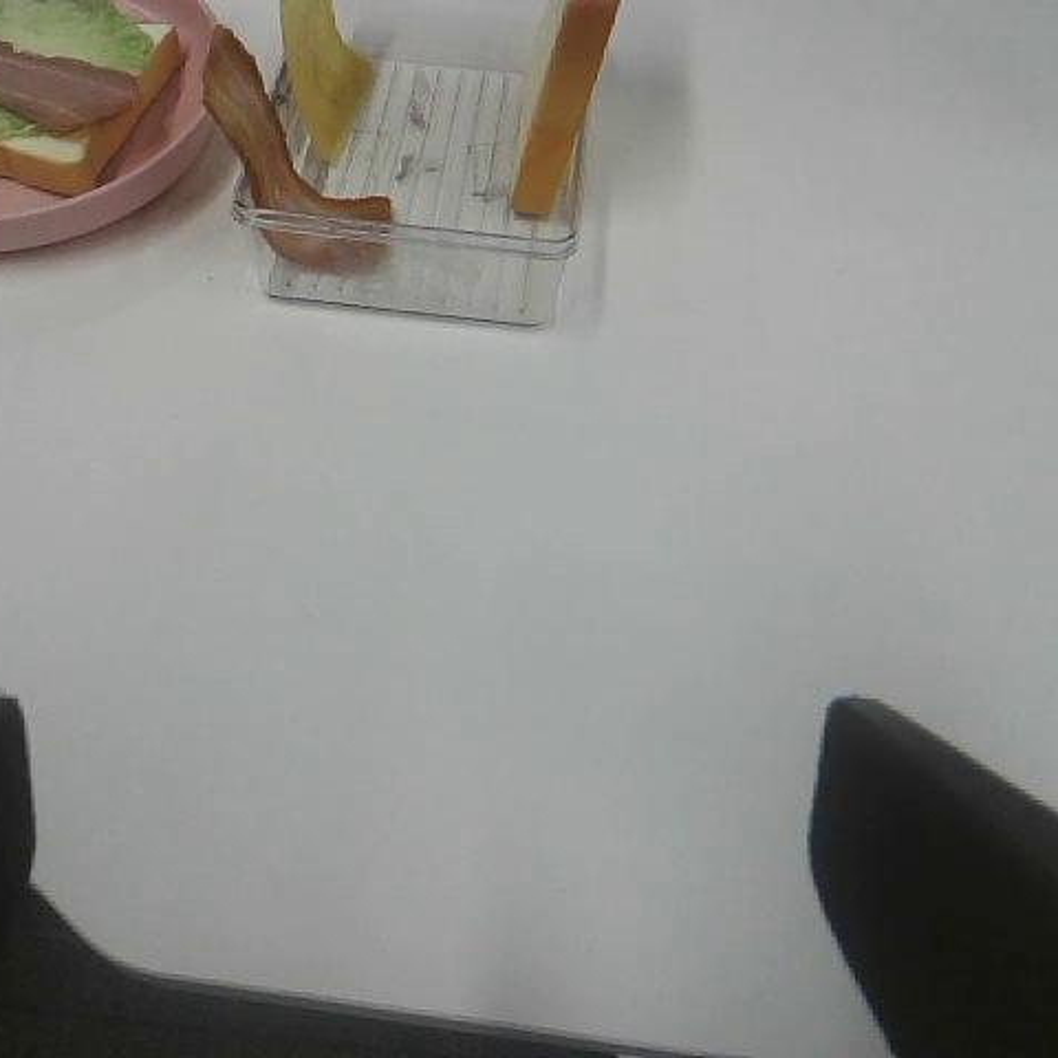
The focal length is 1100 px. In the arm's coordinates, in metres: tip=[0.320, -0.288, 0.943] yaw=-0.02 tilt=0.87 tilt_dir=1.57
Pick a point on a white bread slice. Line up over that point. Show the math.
White bread slice: pixel (65, 164)
Going straight down, the gripper lands at: (424, 975)
Offset right in the picture ~ -0.148 m
Offset up in the picture ~ 0.309 m
Picture right, in the arm's axes = (cos(yaw), sin(yaw)) = (cos(-0.02), sin(-0.02)) = (1.000, -0.020)
Picture up, in the arm's axes = (-sin(yaw), cos(yaw)) = (0.020, 1.000)
Move = offset right * picture right + offset up * picture up = -0.148 * (1.000, -0.020) + 0.309 * (0.020, 1.000) = (-0.142, 0.312) m
New position = tip + move = (0.320, -0.288) + (-0.142, 0.312) = (0.178, 0.024) m
Length of the move = sqrt((-0.142)**2 + 0.312**2) = 0.343 m
Already lined up (within 0.02 m)? 0.343 >= 0.02, so no
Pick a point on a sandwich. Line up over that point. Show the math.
Sandwich: pixel (20, 89)
Going straight down, the gripper lands at: (424, 975)
Offset right in the picture ~ -0.170 m
Offset up in the picture ~ 0.346 m
Picture right, in the arm's axes = (cos(yaw), sin(yaw)) = (cos(-0.02), sin(-0.02)) = (1.000, -0.020)
Picture up, in the arm's axes = (-sin(yaw), cos(yaw)) = (0.020, 1.000)
Move = offset right * picture right + offset up * picture up = -0.170 * (1.000, -0.020) + 0.346 * (0.020, 1.000) = (-0.163, 0.349) m
New position = tip + move = (0.320, -0.288) + (-0.163, 0.349) = (0.157, 0.061) m
Length of the move = sqrt((-0.163)**2 + 0.349**2) = 0.385 m
Already lined up (within 0.02 m)? 0.385 >= 0.02, so no
